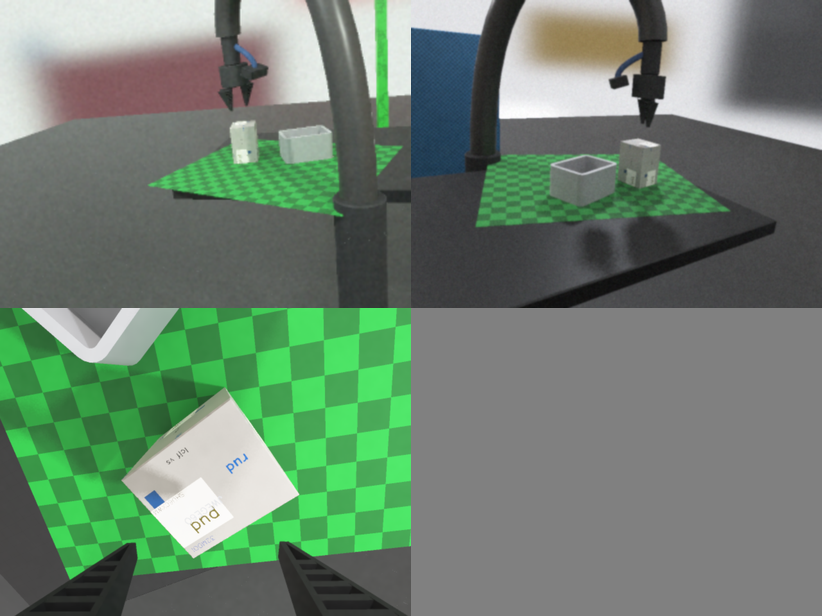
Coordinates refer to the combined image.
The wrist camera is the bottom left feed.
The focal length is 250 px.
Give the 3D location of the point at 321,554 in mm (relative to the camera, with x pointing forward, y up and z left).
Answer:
(261, -96, -119)

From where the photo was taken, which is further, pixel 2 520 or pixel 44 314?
pixel 2 520

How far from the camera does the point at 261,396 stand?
0.212m

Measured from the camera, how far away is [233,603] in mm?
1135

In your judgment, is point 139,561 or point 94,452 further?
point 139,561

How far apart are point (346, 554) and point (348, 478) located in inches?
38.22

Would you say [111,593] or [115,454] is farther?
[115,454]

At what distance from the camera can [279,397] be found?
21.2 centimetres

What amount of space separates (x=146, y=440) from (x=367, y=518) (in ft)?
0.729

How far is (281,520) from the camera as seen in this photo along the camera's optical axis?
0.820 feet

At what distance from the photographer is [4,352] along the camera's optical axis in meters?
0.210

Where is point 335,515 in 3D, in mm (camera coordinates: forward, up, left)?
(246, -51, -125)

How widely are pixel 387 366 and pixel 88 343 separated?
8.67 inches

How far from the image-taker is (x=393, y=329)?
192mm

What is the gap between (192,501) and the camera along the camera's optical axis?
0.139 m

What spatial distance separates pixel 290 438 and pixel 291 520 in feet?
0.270

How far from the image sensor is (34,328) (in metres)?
0.203
